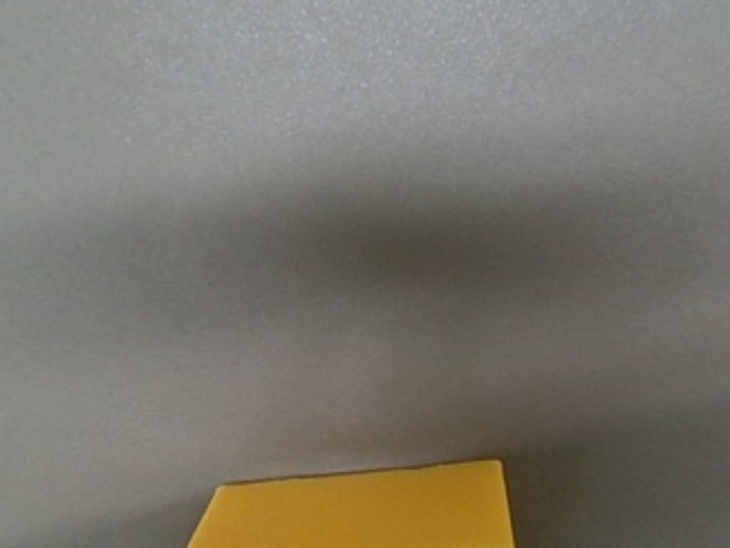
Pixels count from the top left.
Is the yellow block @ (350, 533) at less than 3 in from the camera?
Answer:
nope
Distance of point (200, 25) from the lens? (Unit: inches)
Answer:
Looking through the camera, point (200, 25) is about 6.8 in away.
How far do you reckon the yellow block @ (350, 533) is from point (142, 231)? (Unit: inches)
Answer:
The estimated distance from point (142, 231) to the yellow block @ (350, 533) is 2.9 in.
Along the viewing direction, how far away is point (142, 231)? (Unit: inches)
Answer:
In camera coordinates, point (142, 231) has a depth of 7.1 in.
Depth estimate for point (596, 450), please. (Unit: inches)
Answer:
From the look of it, point (596, 450) is 7.2 in from the camera.
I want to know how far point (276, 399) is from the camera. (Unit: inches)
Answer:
In this image, the depth of point (276, 399) is roughly 7.3 in.
